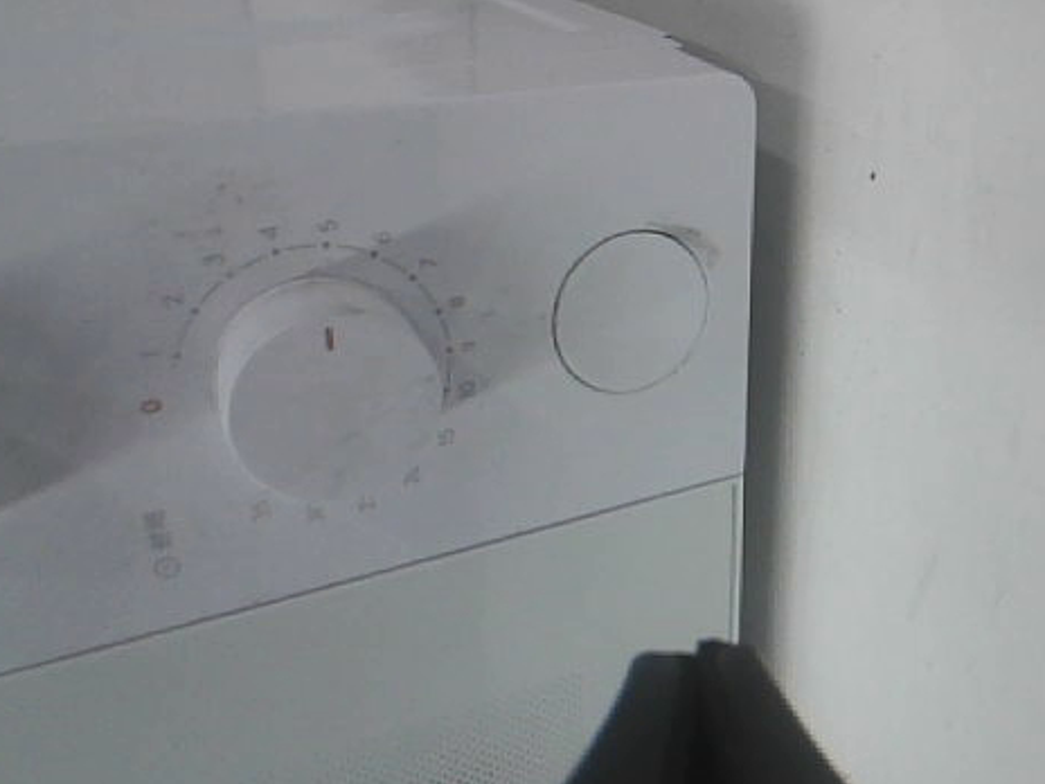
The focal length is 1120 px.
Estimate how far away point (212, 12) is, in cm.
27.3
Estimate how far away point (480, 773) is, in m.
0.271
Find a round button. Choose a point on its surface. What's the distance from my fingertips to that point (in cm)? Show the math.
Where the fingertips would meet: at (690, 731), depth: about 12.0 cm
Round button: at (631, 312), depth: about 23.3 cm
Ahead = object depth - fingertip depth = 23.3 - 12.0 = 11.3 cm
Right of the fingertips: about -1.2 cm
Down from the fingertips: about -5.8 cm
Straight-line distance = sqrt(ahead^2 + right^2 + down^2) = sqrt(11.3^2 + (-1.2)^2 + (-5.8)^2) = 12.8 cm
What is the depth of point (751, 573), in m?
0.314
